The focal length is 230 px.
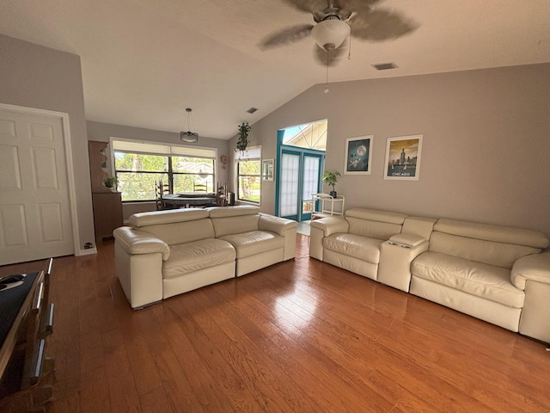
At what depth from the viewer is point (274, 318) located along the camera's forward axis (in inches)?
82.9

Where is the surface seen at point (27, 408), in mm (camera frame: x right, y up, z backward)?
(-1279, -1039, -1163)

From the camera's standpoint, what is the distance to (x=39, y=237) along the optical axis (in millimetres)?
3207

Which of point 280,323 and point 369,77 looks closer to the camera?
point 280,323

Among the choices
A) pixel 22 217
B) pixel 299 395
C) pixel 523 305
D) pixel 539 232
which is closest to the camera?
pixel 299 395

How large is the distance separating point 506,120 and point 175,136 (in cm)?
682

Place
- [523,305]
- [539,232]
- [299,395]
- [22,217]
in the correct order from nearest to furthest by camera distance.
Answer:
[299,395]
[523,305]
[539,232]
[22,217]

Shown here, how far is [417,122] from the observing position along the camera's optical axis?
3.33 meters

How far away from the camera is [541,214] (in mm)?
2551

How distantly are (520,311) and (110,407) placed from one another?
317 centimetres

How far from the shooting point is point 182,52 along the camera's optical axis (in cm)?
333

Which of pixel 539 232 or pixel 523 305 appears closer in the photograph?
pixel 523 305

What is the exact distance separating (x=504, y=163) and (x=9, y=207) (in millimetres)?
6298

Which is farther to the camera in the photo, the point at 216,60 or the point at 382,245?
the point at 216,60

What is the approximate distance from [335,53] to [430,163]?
201 cm

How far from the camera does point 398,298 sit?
2.57m

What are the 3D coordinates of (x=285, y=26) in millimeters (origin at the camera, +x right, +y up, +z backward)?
(117, 1962, -2457)

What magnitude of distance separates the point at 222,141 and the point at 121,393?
6.87 m

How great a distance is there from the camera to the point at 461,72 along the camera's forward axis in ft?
9.59

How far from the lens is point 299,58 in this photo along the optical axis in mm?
3277

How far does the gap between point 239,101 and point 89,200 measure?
341 cm

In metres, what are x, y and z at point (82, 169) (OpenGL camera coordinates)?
(-2.90, 0.56, -3.39)

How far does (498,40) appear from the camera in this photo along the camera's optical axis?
7.14 feet
